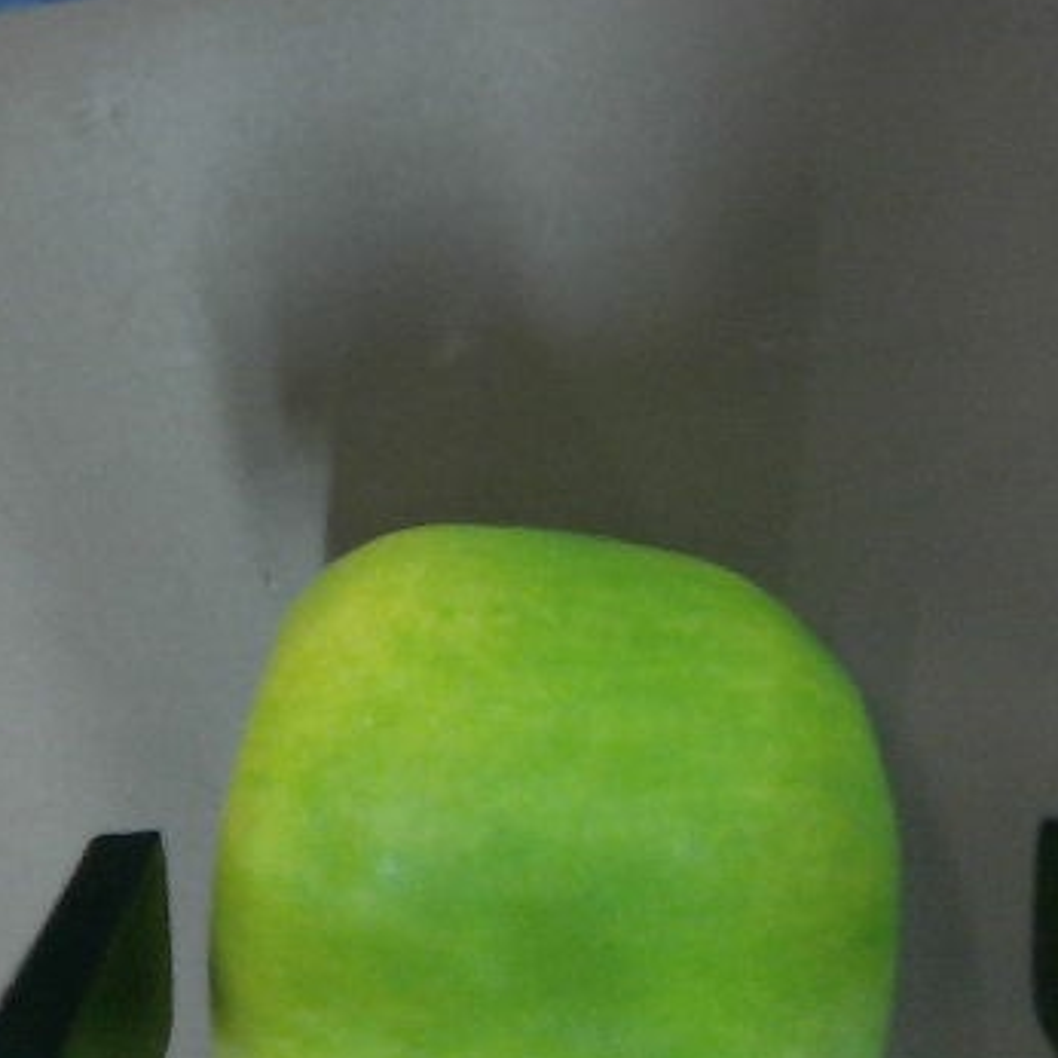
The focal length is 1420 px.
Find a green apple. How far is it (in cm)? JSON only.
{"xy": [558, 817], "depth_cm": 13.7}
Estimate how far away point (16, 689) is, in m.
0.198
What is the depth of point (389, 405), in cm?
18.1
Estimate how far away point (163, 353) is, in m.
0.181
